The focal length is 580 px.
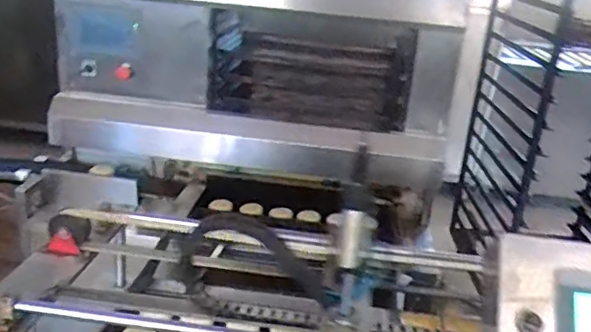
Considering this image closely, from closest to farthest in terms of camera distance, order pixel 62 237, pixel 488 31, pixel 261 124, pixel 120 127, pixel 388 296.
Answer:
pixel 62 237
pixel 388 296
pixel 120 127
pixel 261 124
pixel 488 31

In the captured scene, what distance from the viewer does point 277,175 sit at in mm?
1876

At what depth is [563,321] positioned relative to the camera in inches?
28.75

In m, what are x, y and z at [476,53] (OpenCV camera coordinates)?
(0.843, -0.525, 2.637)

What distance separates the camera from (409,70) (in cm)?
181.7

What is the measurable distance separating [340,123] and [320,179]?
1.107ft

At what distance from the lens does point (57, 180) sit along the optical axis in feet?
6.010

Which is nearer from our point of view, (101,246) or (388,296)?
(101,246)

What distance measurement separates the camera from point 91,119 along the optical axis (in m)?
1.810

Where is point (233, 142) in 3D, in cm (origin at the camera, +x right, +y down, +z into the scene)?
(-25.1, -9.5, 236.4)

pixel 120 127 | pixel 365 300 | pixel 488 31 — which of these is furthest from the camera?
pixel 488 31

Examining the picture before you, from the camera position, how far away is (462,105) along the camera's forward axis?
9.021 feet

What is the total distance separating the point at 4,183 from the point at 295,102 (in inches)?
40.52

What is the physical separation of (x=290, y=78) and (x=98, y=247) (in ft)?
3.545

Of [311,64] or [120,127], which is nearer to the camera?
[120,127]

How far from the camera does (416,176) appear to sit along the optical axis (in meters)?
1.901

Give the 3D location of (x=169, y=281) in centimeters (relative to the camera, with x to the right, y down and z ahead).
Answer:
(-32.7, 29.8, 151.9)

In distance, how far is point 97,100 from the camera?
5.937ft

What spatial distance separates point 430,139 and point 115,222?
3.546 ft

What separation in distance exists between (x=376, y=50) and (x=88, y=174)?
3.668 feet

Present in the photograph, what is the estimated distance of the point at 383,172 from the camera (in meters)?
1.875

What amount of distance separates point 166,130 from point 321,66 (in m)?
0.610

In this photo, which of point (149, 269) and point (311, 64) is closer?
point (149, 269)
